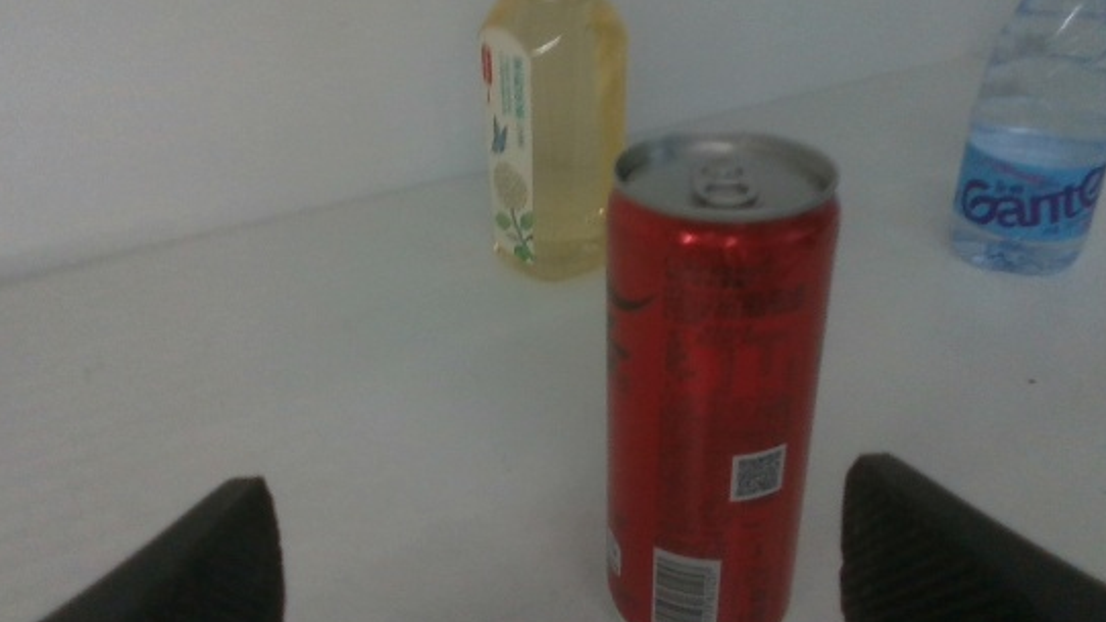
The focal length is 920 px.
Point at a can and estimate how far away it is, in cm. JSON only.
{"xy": [725, 213], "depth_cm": 20.2}
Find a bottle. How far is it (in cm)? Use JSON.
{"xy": [1047, 111], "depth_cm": 42.2}
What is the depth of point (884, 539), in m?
0.105
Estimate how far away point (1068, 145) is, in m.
0.420
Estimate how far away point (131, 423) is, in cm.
38.9
